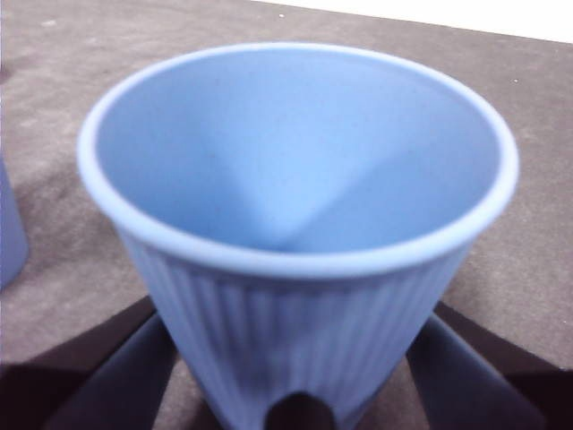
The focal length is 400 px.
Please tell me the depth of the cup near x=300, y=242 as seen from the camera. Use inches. 5.2 inches
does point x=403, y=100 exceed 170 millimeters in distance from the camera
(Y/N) N
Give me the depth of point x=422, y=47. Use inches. 16.5 inches
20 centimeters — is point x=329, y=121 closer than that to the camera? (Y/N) Y
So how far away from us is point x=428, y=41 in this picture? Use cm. 43.1 centimeters
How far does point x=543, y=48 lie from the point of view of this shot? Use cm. 42.9 centimeters
